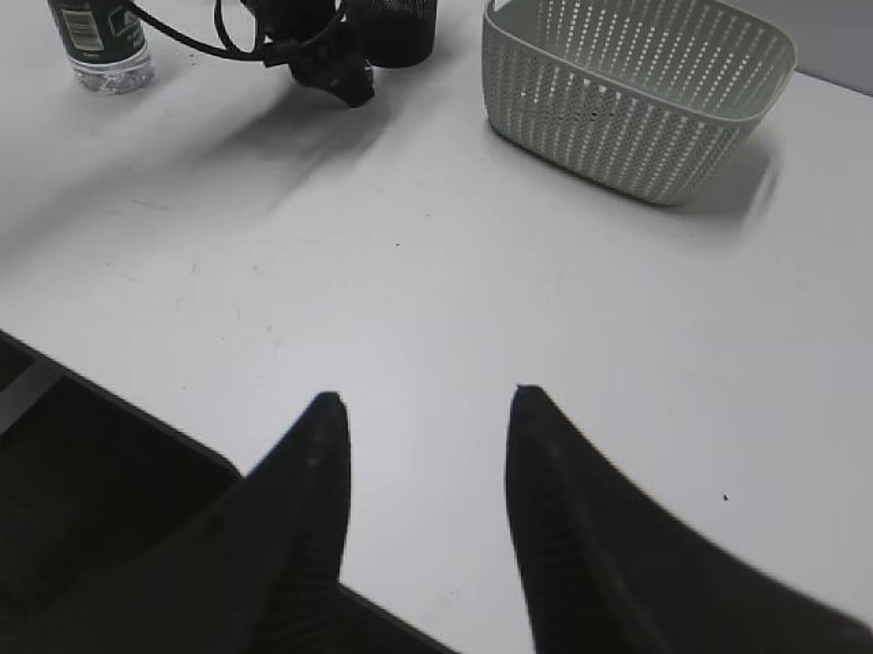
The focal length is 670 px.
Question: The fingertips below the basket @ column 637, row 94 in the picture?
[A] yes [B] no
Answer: [A]

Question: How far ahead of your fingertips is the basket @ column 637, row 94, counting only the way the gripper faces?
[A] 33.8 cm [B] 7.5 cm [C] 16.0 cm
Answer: [A]

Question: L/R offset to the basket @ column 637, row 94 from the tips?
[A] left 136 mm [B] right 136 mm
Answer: [B]

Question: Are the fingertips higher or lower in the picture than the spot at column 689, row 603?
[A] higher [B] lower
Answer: [A]

